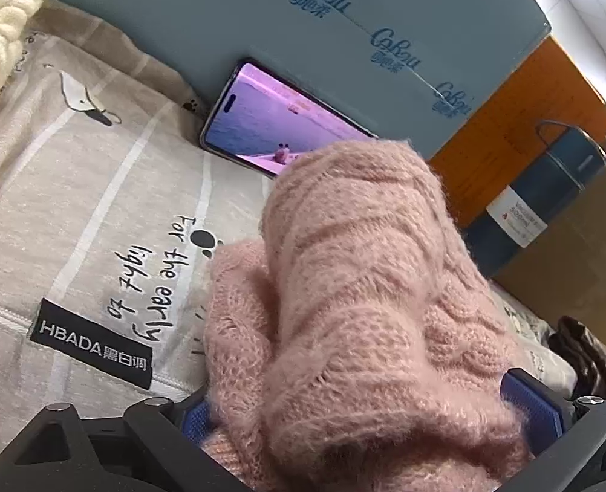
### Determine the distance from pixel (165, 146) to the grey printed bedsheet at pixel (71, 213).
4.2 inches

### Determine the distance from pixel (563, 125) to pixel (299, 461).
18.2 inches

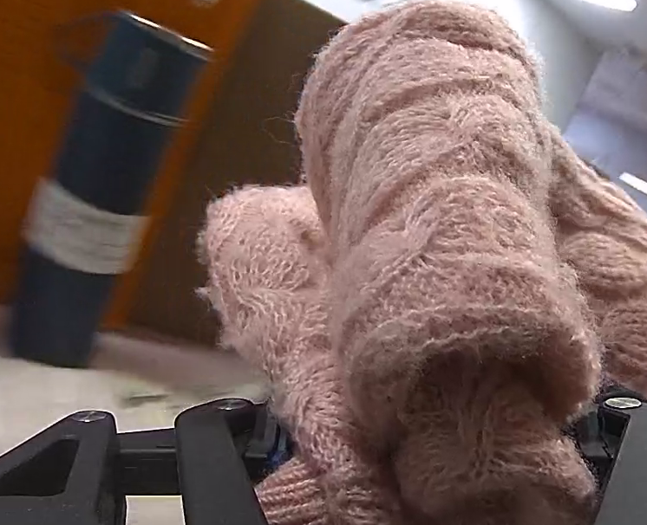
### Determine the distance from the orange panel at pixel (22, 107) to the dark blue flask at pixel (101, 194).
3.8 inches

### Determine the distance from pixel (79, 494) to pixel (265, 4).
16.1 inches

